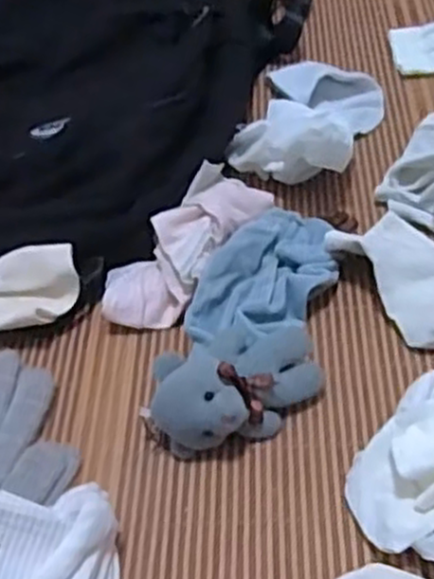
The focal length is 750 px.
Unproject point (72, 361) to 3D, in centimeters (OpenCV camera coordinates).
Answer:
(-10.2, 5.1, 53.0)

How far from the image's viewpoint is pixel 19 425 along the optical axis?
48.0 cm

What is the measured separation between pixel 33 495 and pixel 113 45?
437 mm

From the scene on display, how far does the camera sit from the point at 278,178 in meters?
0.612

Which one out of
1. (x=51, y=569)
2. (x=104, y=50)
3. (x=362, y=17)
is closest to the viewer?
(x=51, y=569)

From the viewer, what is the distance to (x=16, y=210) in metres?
0.581

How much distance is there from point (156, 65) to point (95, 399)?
304 millimetres

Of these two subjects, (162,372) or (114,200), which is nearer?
(162,372)

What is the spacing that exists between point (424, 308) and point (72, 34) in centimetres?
43.6

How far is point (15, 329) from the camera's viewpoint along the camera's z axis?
1.750 ft

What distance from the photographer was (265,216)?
55.9 centimetres

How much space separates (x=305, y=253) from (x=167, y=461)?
0.599 feet

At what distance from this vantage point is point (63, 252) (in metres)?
0.544

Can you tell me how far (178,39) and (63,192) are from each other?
0.194 m

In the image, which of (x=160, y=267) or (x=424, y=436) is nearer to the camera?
(x=424, y=436)

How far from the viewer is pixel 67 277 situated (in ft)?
1.785

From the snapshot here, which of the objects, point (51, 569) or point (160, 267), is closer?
point (51, 569)

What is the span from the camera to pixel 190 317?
504 mm

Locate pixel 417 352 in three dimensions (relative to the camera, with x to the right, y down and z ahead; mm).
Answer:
(135, 42, 498)

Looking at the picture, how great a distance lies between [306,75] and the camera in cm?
68.4

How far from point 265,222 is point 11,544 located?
0.287 meters

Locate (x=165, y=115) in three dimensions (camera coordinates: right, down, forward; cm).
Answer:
(-4.0, -13.6, 60.1)

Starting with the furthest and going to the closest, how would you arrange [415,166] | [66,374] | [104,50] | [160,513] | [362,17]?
[362,17] > [104,50] > [415,166] > [66,374] > [160,513]
